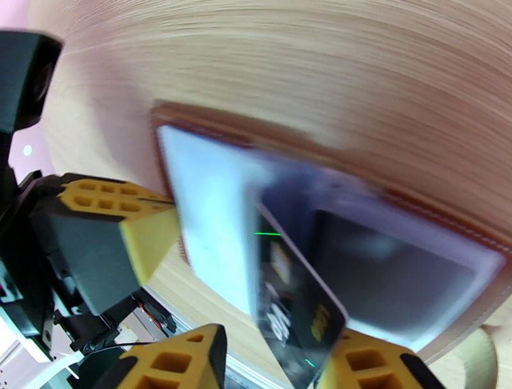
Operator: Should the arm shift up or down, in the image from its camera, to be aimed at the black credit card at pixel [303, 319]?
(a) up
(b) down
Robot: a
